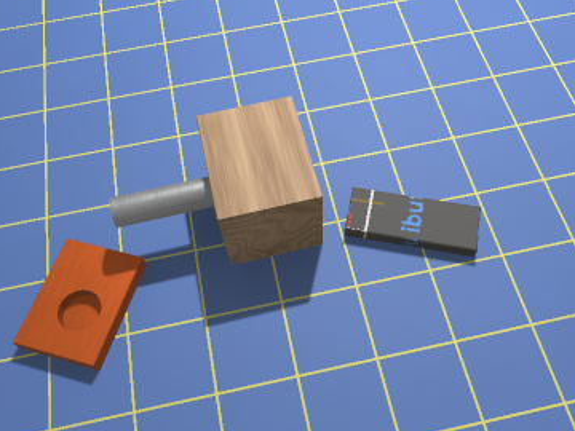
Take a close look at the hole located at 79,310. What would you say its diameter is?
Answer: 25mm
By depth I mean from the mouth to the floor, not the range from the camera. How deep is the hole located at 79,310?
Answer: 8mm
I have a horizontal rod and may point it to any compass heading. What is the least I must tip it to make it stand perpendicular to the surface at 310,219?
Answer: 0 deg
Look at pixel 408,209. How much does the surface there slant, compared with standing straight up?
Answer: 90 deg
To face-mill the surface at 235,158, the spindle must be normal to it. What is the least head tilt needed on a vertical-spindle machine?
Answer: 0 deg
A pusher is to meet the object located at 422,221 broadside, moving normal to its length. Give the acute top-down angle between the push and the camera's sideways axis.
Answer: 73 deg
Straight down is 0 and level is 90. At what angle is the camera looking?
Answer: 31 deg
